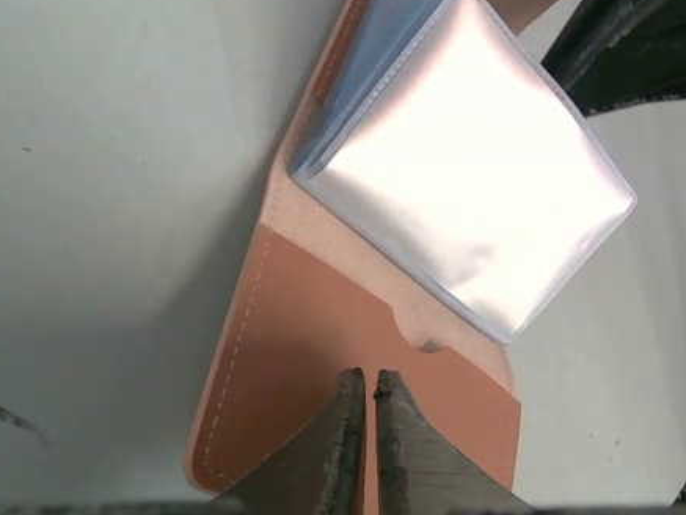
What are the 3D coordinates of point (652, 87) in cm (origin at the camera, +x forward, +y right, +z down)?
(19.8, 9.2, -5.0)

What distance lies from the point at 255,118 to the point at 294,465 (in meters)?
0.10

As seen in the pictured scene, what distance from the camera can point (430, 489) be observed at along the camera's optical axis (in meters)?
0.08

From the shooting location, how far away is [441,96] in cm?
16.9

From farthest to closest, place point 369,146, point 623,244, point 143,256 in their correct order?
point 623,244 > point 369,146 > point 143,256

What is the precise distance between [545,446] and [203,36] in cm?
18.0

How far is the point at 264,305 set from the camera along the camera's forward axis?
5.87 inches

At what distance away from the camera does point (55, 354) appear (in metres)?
0.12

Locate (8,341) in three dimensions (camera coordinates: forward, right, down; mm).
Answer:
(120, -58, 15)

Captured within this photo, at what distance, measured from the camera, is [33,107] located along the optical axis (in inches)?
5.11

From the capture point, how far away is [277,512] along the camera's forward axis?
7.3cm

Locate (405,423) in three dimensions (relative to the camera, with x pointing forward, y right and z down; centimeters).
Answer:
(10.8, 1.0, 2.7)

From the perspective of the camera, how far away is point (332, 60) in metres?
0.18

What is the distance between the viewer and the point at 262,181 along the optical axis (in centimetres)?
16.5

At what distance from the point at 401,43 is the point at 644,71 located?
3.12 inches

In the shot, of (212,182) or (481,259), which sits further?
(481,259)

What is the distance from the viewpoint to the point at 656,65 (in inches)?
7.58

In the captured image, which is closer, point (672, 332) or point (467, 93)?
point (467, 93)

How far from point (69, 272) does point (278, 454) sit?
60 mm

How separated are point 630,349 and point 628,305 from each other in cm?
2.1

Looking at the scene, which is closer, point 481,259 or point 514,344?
point 481,259

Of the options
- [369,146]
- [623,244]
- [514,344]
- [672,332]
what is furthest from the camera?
[672,332]

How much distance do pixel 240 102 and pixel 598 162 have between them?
4.01 inches
